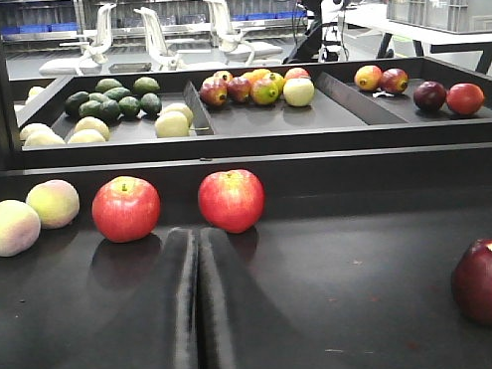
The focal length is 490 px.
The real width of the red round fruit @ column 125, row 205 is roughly 3.8 inches.
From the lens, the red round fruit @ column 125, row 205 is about 26.8 inches away.
